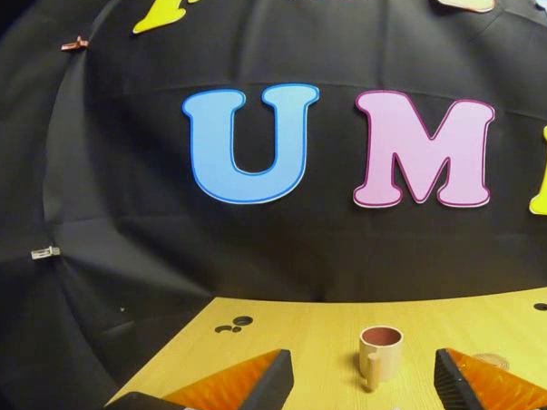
- Taking depth into account, what's the distance between point x=402, y=370 and point x=494, y=382?
- The 3D distance between point x=402, y=370 and point x=494, y=382 comes to 0.439 m.
- is point x=370, y=361 more distant from the lens than point x=299, y=102
True or false?
- False
- Is point x=494, y=382 or is point x=494, y=302 the farther one from the camera?
- For point x=494, y=382 versus point x=494, y=302, the deeper object is point x=494, y=302.
- From where this photo was taken, how far away is point x=398, y=251?
- Along the camera's viewing axis, point x=398, y=251 is 0.660 m out.
- How do point x=415, y=246 and point x=402, y=370 compare, which is closer to the camera?
- From the camera's viewpoint, the closer of point x=415, y=246 and point x=402, y=370 is point x=402, y=370.
